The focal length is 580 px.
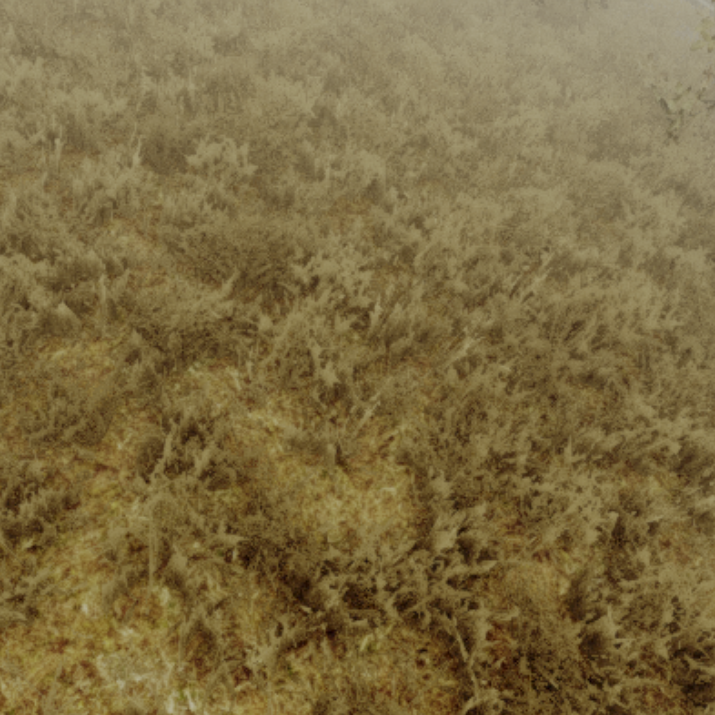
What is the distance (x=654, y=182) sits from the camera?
20.4ft

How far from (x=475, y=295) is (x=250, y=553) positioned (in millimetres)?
2564

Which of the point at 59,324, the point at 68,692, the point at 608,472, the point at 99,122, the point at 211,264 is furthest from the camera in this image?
the point at 99,122

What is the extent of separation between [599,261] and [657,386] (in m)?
1.43

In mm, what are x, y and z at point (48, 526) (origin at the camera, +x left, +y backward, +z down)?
(1401, -2795, 742)

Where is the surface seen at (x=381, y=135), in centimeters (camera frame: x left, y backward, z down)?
(-21, -488, -196)

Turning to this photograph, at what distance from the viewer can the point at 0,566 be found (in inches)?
113

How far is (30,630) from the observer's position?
9.06 feet

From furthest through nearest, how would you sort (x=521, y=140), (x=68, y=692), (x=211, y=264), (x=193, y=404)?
(x=521, y=140)
(x=211, y=264)
(x=193, y=404)
(x=68, y=692)

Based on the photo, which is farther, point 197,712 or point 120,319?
point 120,319

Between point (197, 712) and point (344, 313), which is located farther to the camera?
point (344, 313)

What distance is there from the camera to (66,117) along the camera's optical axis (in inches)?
172

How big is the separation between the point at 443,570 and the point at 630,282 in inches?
107

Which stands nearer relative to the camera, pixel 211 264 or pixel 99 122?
pixel 211 264

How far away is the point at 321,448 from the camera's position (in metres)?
3.54

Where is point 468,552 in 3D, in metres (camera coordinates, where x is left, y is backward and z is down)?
(-0.61, -3.34, 1.03)

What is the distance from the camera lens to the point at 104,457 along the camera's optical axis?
3.27 metres

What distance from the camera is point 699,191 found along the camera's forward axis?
21.2 feet

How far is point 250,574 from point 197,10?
20.9ft

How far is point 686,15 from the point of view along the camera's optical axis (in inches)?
433

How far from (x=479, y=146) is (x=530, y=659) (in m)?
4.72

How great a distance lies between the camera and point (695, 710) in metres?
3.13

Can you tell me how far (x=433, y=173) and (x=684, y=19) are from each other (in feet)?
31.7
